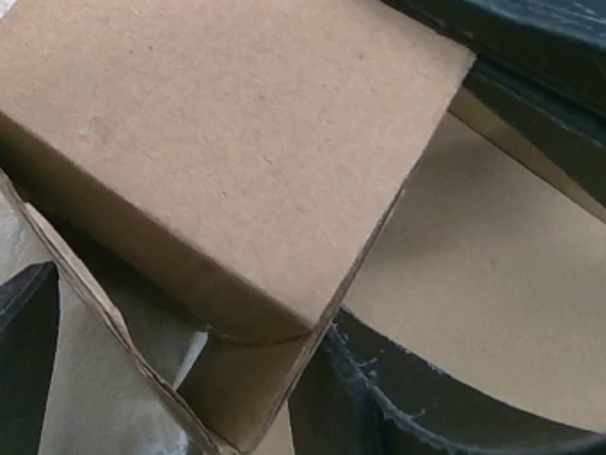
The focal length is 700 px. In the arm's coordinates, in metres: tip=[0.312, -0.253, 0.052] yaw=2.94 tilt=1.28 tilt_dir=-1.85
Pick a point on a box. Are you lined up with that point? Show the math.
Box: at (189, 100)
Where the gripper would land, going straight down: (168, 287)
Error right in the image: about -0.012 m (as if seen from straight overhead; perspective puts the point's pixel right of the landing spot)
Error up in the image: about 0.011 m
Image right, in the arm's axes = (cos(yaw), sin(yaw)) = (cos(2.94), sin(2.94)) = (-0.980, 0.200)
Image up, in the arm's axes = (-sin(yaw), cos(yaw)) = (-0.200, -0.980)
Move = error right * image right + error up * image up = -0.012 * (-0.980, 0.200) + 0.011 * (-0.200, -0.980) = (0.010, -0.013) m
Target = tip + move = (0.312, -0.253) + (0.010, -0.013) = (0.322, -0.266) m
Distance to move = sqrt(0.010^2 + (-0.013)^2) = 0.016 m
Lined up (within 0.02 m)? 0.016 < 0.02, so yes
